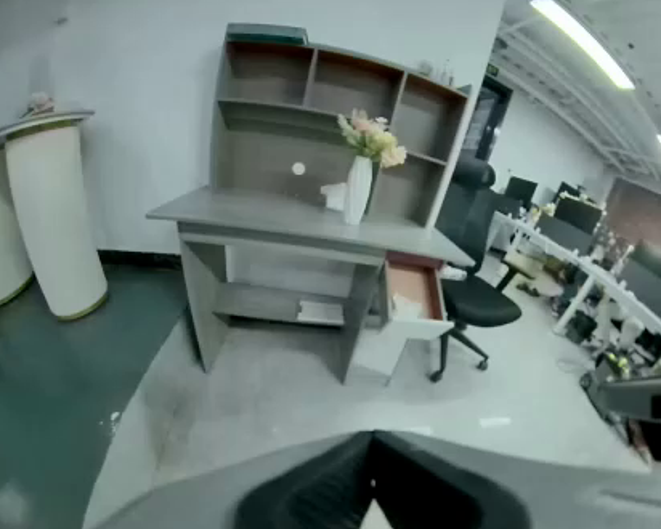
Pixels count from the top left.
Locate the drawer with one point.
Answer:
409,292
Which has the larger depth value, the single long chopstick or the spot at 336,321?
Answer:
Can't see any single long chopstick
